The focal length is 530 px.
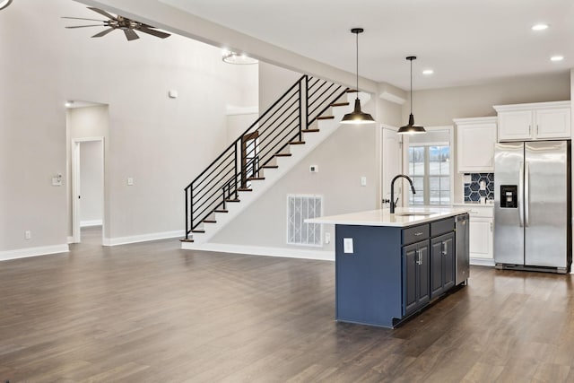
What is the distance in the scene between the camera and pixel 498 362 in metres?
3.63

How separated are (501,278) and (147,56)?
783cm

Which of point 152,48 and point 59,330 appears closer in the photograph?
point 59,330

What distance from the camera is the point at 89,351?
3.91 metres

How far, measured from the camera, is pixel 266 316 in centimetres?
490

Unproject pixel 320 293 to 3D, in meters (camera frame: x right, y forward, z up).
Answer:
(0.37, 5.84, -1.12)

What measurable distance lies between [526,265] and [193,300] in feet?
15.5

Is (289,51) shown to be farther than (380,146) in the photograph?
No

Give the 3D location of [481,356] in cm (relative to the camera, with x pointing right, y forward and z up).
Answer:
(137, 376, -117)

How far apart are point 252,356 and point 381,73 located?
15.6 feet

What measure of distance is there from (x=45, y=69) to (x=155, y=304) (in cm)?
549

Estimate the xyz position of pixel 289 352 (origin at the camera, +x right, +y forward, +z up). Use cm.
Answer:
(2, 385, -117)

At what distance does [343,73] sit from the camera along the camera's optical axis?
7.11 metres

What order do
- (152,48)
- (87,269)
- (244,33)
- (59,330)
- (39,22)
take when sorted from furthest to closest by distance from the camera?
(152,48) > (39,22) > (87,269) > (244,33) > (59,330)

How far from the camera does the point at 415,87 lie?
848 centimetres

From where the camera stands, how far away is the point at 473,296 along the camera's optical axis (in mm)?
5727

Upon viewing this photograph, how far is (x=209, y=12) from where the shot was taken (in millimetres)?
4645

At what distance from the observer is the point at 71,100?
9375 mm

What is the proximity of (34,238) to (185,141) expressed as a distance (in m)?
4.00

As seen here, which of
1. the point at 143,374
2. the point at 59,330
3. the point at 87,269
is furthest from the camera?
the point at 87,269

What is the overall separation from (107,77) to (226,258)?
14.0 feet

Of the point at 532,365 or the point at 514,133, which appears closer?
the point at 532,365

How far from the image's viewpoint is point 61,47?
9141 millimetres
